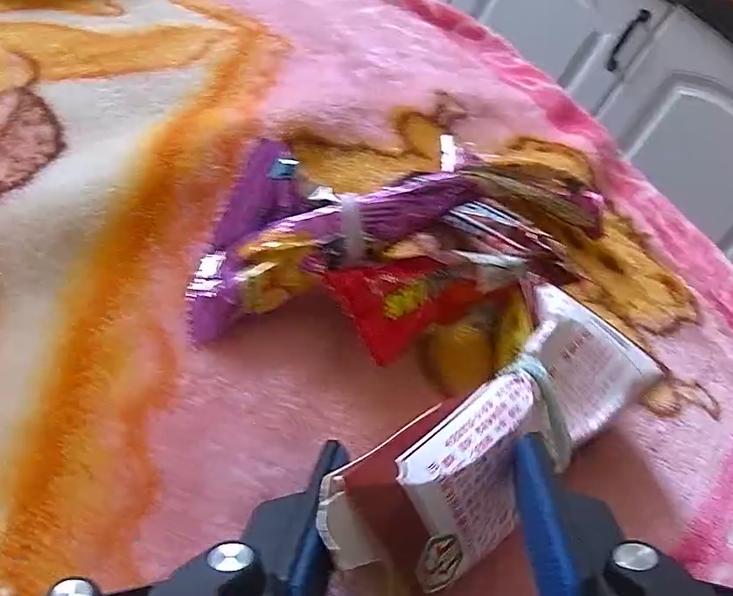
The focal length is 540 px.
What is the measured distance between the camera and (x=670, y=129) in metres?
0.746

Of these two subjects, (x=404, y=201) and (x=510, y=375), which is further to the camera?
(x=404, y=201)

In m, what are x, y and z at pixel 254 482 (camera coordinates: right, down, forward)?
(-0.027, 0.043, 0.120)

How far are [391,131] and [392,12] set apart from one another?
20.4cm

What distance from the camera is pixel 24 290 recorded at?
127 millimetres

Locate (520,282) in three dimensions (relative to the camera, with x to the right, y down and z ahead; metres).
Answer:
(0.051, -0.006, 0.172)

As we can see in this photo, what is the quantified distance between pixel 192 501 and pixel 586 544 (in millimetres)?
83

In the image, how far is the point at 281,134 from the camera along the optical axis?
0.679 ft

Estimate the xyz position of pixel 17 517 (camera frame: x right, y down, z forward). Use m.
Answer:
(-0.077, 0.045, 0.092)

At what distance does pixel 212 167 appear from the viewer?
0.182m

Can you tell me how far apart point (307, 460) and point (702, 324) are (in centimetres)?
24.0

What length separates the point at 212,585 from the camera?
0.070 meters

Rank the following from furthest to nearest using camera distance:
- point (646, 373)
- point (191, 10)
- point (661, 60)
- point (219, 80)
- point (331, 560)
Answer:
point (661, 60)
point (191, 10)
point (219, 80)
point (646, 373)
point (331, 560)

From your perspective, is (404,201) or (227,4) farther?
(227,4)

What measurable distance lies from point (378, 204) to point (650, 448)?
133mm

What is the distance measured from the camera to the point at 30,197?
14.2 cm

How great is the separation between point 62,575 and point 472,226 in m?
0.154

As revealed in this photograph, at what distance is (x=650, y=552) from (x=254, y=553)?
64 mm

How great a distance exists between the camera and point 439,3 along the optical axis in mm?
429

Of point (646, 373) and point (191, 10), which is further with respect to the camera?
point (191, 10)

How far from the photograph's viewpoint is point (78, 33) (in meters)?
0.221

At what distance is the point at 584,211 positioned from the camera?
24.7cm

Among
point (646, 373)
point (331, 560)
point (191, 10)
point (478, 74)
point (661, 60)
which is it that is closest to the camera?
point (331, 560)
